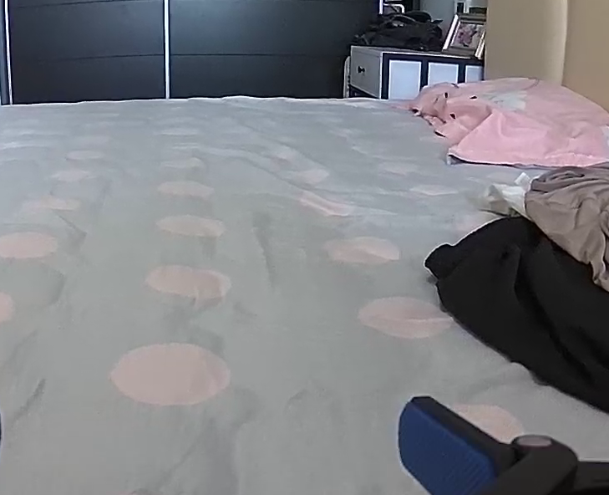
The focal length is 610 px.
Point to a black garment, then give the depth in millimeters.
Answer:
(590, 333), 400 millimeters

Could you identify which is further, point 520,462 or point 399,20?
point 399,20

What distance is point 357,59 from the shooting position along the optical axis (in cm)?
222.1

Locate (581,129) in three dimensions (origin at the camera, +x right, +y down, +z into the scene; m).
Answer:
(0.521, -0.215, 1.076)

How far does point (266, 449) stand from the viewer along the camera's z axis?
317mm

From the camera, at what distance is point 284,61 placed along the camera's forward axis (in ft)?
8.524

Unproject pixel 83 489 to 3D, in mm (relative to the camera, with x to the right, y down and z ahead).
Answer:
(-102, 116, 270)

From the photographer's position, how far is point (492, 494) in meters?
0.077

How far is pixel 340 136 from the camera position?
1.202 m

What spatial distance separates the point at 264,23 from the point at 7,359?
239.0 cm

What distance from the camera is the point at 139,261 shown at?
1.819ft

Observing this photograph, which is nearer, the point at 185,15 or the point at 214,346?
the point at 214,346

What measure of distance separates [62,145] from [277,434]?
0.879m

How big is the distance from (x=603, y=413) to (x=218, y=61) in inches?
95.94

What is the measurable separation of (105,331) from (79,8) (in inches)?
93.60

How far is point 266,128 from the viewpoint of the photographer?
4.122ft

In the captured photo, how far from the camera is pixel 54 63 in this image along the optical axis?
245.3 cm

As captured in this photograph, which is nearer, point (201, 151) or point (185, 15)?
point (201, 151)
